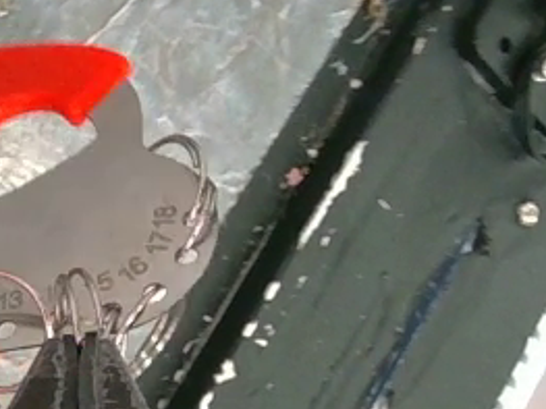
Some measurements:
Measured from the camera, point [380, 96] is 0.335 meters away.
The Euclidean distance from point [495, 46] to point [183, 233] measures 0.222 meters.
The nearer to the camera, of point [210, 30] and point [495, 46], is point [210, 30].
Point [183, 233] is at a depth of 0.163 meters.
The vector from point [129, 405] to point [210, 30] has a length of 0.201 meters.
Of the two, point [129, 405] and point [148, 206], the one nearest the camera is point [129, 405].
